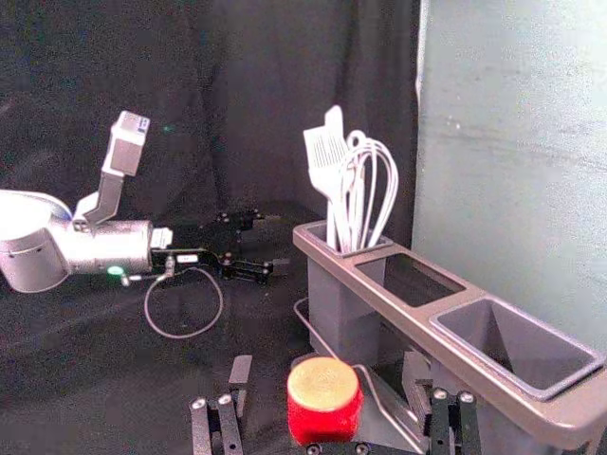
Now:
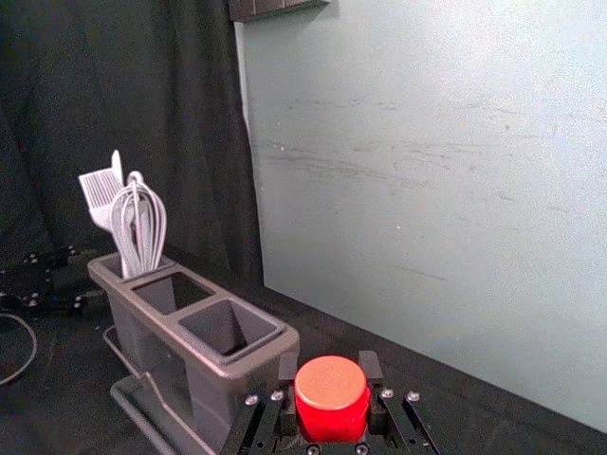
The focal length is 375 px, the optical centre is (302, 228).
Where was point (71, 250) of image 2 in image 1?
[257, 214]
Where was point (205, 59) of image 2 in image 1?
[384, 23]
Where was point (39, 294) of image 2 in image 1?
[231, 254]
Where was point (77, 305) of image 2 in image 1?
[265, 271]
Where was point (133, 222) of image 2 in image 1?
[350, 188]
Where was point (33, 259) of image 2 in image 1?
[225, 218]
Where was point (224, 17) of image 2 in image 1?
out of view
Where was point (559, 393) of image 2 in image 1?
out of view
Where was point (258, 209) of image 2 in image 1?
[415, 191]
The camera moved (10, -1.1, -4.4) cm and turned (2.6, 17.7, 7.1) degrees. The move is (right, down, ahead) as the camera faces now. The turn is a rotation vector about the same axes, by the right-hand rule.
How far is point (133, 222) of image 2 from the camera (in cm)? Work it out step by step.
Match in image 1: (350, 188)
Lens distortion: small
With the camera's turn undone = (350, 188) rotated by (-2.6, -17.7, -7.1) degrees = (229, 207)
Parallax in x = 229 - 133 = 96 px
Pixels from centre = 229 - 302 = -73 px
Depth = (focal length * move right - pixels from centre * move ahead) / parallax = (375 * 10 - (-73) * (-4.4)) / 96 = (3750 - 321.2) / 96 = 3428.8 / 96 = 35.7 cm
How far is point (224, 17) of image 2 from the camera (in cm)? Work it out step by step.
Match in image 1: out of view, so can't triangulate
Estimated depth ~ 87.1 cm
